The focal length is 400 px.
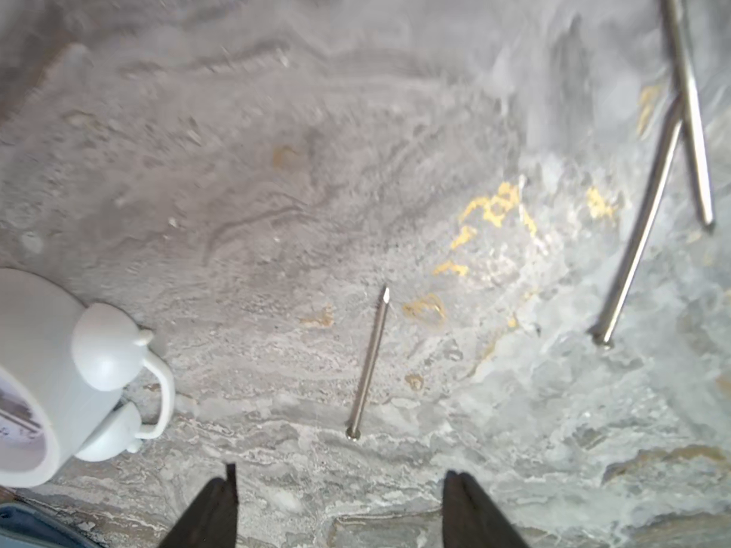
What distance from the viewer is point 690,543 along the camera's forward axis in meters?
0.194

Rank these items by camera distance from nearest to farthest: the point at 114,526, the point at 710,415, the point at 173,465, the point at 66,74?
the point at 66,74
the point at 710,415
the point at 173,465
the point at 114,526

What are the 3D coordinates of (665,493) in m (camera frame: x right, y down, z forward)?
(0.126, 0.087, 0.181)

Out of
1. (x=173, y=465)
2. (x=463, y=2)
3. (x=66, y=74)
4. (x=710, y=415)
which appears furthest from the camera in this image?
(x=173, y=465)

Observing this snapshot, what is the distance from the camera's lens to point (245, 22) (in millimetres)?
114

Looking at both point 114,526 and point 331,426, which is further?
point 114,526

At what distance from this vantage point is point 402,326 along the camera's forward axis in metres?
0.158

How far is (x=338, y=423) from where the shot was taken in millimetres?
188

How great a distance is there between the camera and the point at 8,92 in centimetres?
13.2

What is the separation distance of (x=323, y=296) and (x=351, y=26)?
0.288ft

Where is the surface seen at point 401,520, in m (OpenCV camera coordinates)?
(0.018, 0.120, 0.216)

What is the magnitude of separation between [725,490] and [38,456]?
293 mm

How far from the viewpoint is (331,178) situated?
13.4 centimetres

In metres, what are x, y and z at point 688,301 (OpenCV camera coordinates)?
(0.106, 0.008, 0.139)

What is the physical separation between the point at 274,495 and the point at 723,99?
0.786ft

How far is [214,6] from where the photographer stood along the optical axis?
4.45 inches

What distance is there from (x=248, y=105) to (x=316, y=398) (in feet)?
0.390

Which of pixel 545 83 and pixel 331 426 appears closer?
pixel 545 83

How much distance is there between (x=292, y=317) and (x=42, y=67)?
0.395 ft

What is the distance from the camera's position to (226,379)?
185 millimetres

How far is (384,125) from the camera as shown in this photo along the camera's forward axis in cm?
12.4

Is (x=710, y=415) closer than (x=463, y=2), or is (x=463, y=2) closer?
(x=463, y=2)

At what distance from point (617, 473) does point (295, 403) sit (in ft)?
0.462
